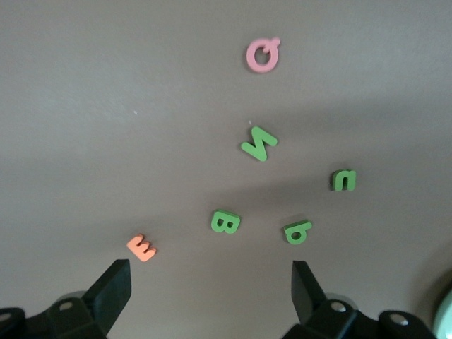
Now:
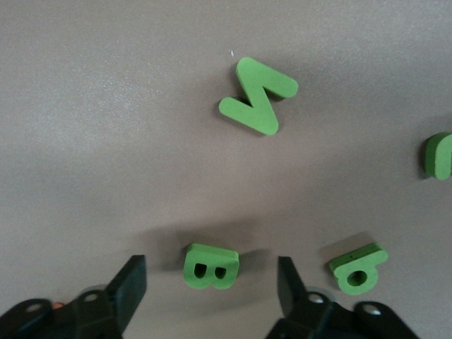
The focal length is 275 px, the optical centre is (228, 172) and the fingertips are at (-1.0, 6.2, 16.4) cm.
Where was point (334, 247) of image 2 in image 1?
[287, 219]
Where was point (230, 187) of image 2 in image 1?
[240, 183]
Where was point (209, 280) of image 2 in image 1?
[223, 227]
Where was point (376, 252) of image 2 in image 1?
[306, 223]
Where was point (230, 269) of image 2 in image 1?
[235, 223]
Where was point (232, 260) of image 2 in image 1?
[237, 219]
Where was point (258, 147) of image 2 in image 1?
[256, 166]
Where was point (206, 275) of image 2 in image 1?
[222, 225]
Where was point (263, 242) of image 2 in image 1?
[253, 212]
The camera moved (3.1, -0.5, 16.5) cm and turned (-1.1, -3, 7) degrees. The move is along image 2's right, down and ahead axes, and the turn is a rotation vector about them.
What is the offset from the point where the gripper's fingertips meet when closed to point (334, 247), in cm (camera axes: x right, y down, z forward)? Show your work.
Same point in image 1: (287, 219)
Lens distortion: small
Corrected for the turn = (287, 219) rotated by (1.1, 3, -7) degrees = (307, 206)
Parallax in y = 206 - 247 = -41 px
Pixels from centre = 206 - 172 = 34 px
Depth = (focal length * move down - pixels from centre * move ahead) / parallax = (275 * (-0.5) - 34 * 16.5) / (-41) = (-137.5 - 561) / (-41) = -698.5 / (-41) = 17.0 cm
Right of the camera = (x - centre x) * depth / focal length = (334 - 228) * 17.0 / 275 = 6.6 cm
Down from the camera = (y - centre y) * depth / focal length = (247 - 172) * 17.0 / 275 = 4.6 cm
Offset = (right, down, depth) - fingertips = (6.6, 4.6, 17.0) - (-1.0, 6.2, 16.4) = (7.6, -1.6, 0.6) cm
Between the fingers? no
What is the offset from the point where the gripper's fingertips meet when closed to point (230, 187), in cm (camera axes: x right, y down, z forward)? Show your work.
Same point in image 1: (240, 183)
Lens distortion: small
Corrected for the turn = (240, 183) rotated by (1.1, 3, -7) degrees = (255, 175)
Parallax in x = 255 - 230 = 25 px
Pixels from centre = 255 - 228 = 27 px
Depth = (focal length * move right - pixels from centre * move ahead) / parallax = (275 * 3.1 - 27 * 16.5) / 25 = (852.5 - 445.5) / 25 = 407 / 25 = 16.3 cm
Right of the camera = (x - centre x) * depth / focal length = (230 - 228) * 16.3 / 275 = 0.1 cm
Down from the camera = (y - centre y) * depth / focal length = (187 - 172) * 16.3 / 275 = 0.9 cm
Offset = (right, down, depth) - fingertips = (0.1, 0.9, 16.3) - (-1.0, 6.2, 16.4) = (1.1, -5.3, -0.1) cm
Between the fingers? no
